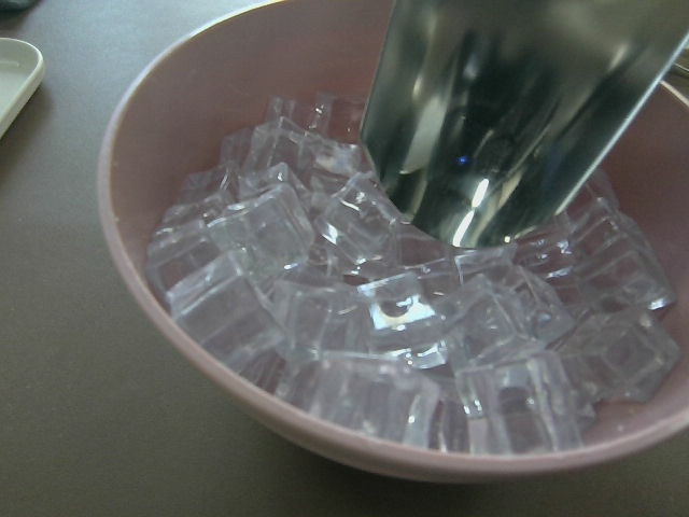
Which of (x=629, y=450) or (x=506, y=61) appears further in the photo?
(x=506, y=61)

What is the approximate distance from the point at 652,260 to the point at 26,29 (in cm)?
41.4

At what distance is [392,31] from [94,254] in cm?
17.0

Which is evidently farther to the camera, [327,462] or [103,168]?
[327,462]

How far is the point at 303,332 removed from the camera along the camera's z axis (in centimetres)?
15.5

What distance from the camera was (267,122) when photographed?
23.0 cm

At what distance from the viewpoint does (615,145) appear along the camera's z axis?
20.0 cm

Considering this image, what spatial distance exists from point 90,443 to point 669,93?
0.823ft

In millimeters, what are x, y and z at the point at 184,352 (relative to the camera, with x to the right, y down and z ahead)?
(-36, 21, 113)

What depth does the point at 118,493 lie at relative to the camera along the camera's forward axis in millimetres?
178

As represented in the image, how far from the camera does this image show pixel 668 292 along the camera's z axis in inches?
6.94

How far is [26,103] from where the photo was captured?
305 millimetres

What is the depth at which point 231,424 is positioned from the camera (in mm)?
196

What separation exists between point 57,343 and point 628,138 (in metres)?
0.248

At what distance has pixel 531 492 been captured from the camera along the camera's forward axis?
18.9 cm

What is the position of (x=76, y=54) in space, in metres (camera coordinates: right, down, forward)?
(-0.183, -0.141, 0.340)

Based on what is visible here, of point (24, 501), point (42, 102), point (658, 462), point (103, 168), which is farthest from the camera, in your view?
point (42, 102)

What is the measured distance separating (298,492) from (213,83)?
16.3 cm

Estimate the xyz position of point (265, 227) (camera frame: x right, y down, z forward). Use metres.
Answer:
(-0.028, -0.012, 0.177)

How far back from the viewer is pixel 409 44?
0.587 ft

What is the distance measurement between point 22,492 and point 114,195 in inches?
4.54

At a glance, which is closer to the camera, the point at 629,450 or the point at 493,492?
the point at 629,450

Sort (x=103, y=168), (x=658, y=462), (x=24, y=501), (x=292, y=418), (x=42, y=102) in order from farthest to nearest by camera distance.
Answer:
(x=42, y=102)
(x=658, y=462)
(x=24, y=501)
(x=103, y=168)
(x=292, y=418)
